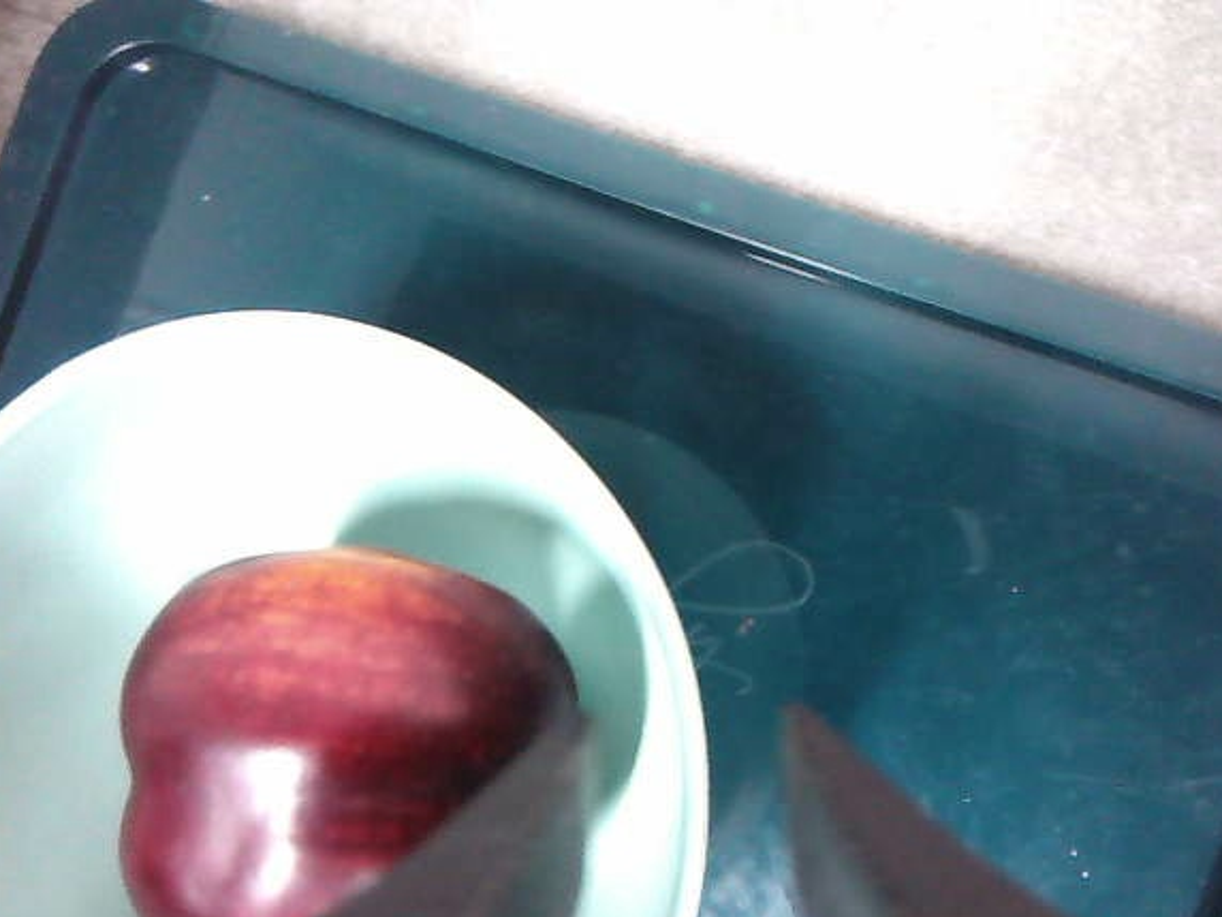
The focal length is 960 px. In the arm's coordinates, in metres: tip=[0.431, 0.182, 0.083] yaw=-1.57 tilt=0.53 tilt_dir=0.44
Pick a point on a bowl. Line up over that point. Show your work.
Bowl: at (110, 469)
Spot straight below the gripper: (691, 741)
Offset right in the image ≈ -0.083 m
Offset up in the image ≈ 0.036 m
Image right, in the arm's axes = (cos(yaw), sin(yaw)) = (cos(-1.57), sin(-1.57)) = (0.001, -1.000)
Image up, in the arm's axes = (-sin(yaw), cos(yaw)) = (1.000, 0.001)
Move = offset right × image right + offset up × image up = -0.083 × (0.001, -1.000) + 0.036 × (1.000, 0.001) = (0.036, 0.083) m
Target = tip + move = (0.431, 0.182) + (0.036, 0.083) = (0.467, 0.265) m
Length of the move = √(0.036² + 0.083²) = 0.090 m
Lined up already (within 0.02 m)? 0.090 ≥ 0.02, so no
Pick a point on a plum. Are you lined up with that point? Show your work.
Plum: at (327, 738)
Spot straight below the gripper: (691, 741)
Offset right in the image ≈ -0.041 m
Offset up in the image ≈ 0.001 m
Image right, in the arm's axes = (cos(yaw), sin(yaw)) = (cos(-1.57), sin(-1.57)) = (0.001, -1.000)
Image up, in the arm's axes = (-sin(yaw), cos(yaw)) = (1.000, 0.001)
Move = offset right × image right + offset up × image up = -0.041 × (0.001, -1.000) + 0.001 × (1.000, 0.001) = (0.001, 0.041) m
Target = tip + move = (0.431, 0.182) + (0.001, 0.041) = (0.432, 0.223) m
Length of the move = √(0.001² + 0.041²) = 0.041 m
Lined up (within 0.02 m)? 0.041 ≥ 0.02, so no
